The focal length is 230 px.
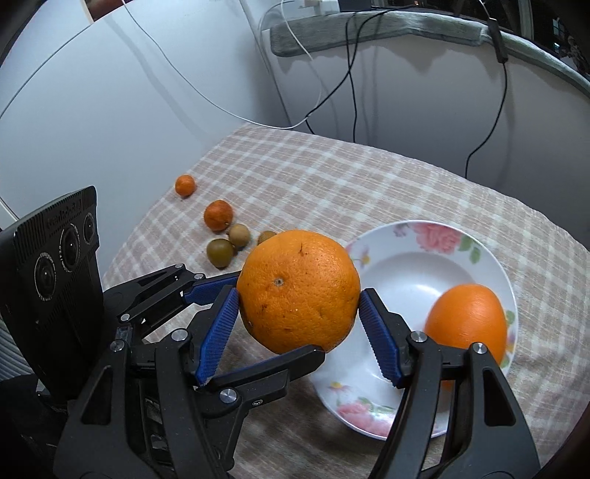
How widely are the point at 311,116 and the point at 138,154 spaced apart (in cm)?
41.1

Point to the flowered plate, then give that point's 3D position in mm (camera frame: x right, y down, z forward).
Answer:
(435, 236), at (123, 4, 175)

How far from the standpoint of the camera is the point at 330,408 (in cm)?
11.8

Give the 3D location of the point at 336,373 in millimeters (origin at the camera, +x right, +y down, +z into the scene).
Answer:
(30, 104, 143)

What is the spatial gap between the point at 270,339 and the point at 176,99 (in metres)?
0.450

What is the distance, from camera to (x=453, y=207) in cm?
21.5

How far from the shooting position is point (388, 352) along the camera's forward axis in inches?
2.85

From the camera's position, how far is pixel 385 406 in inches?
4.66

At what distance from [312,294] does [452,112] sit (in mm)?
397

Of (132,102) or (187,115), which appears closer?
(132,102)

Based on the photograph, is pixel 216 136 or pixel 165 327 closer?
pixel 165 327

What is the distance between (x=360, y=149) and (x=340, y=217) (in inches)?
5.02

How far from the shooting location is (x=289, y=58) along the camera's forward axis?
0.403m

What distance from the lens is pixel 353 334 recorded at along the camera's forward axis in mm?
170

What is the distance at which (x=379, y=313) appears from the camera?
9.2 centimetres

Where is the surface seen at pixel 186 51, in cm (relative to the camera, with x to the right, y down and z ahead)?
(-21.6, -35.4, 29.8)

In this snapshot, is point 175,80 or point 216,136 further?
point 216,136

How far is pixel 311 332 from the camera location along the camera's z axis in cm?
10.0
